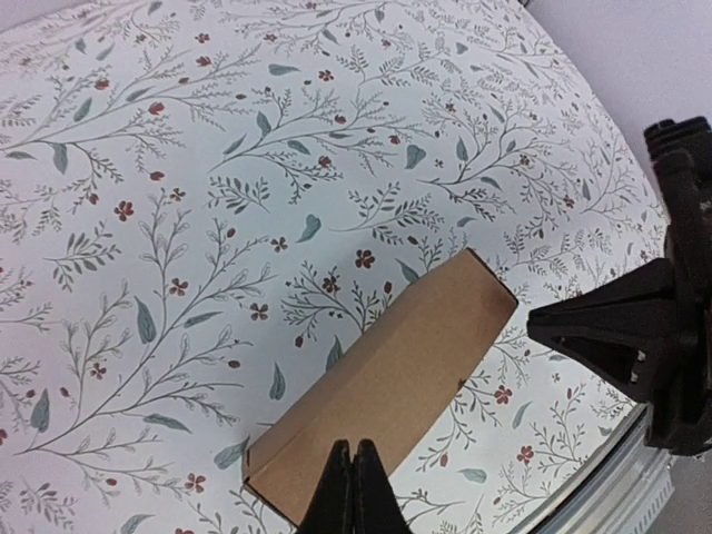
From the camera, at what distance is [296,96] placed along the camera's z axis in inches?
13.40

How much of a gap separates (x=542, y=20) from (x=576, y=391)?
72.2 centimetres

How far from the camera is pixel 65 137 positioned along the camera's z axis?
26.3 centimetres

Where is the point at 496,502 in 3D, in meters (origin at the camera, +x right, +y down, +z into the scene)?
(0.124, 0.207, 0.265)

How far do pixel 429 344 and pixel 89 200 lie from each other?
27.7 centimetres

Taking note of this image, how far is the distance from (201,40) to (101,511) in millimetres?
437

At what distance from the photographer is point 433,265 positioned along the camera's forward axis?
31.9 centimetres

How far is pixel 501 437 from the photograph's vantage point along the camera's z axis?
285mm

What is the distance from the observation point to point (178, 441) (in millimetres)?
222

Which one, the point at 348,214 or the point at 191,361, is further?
the point at 348,214

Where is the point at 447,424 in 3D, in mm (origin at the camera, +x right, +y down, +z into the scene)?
(76, 130, 277)

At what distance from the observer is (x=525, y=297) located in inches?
13.28

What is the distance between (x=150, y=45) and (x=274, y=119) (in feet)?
0.570

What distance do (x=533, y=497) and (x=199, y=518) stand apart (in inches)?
11.11

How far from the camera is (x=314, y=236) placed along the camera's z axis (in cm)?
29.8

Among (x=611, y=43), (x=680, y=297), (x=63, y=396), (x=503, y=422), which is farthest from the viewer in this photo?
(x=611, y=43)

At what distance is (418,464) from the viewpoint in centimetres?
26.1

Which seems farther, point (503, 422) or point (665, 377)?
point (503, 422)

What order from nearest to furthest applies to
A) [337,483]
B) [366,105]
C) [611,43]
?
[337,483]
[366,105]
[611,43]

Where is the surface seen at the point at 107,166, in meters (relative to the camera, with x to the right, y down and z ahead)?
(-0.206, -0.080, 0.267)

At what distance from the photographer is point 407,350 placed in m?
0.191

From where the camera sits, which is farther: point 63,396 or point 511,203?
point 511,203

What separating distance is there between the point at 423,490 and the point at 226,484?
148 millimetres
